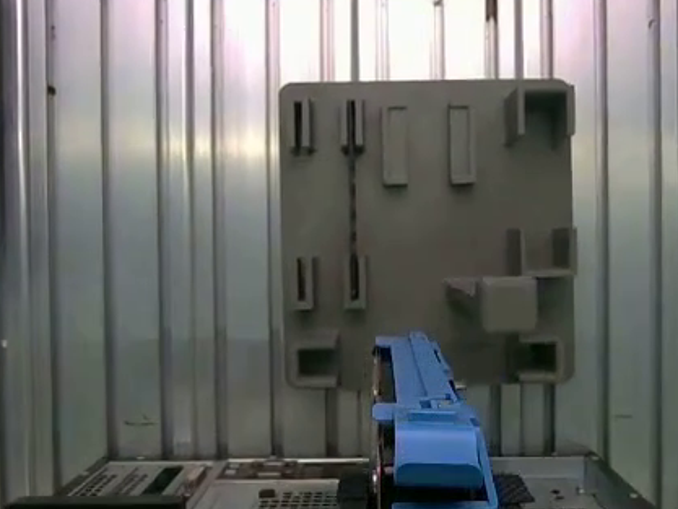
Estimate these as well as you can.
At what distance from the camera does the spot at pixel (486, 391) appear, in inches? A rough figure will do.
approx. 18 in
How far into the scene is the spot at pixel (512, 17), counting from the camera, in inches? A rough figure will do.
approx. 18 in
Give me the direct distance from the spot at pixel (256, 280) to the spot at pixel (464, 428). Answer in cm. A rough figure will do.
approx. 35 cm
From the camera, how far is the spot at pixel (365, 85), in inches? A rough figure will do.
approx. 18 in
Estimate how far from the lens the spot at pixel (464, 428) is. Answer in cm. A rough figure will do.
approx. 14 cm
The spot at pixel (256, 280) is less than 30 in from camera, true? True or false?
true
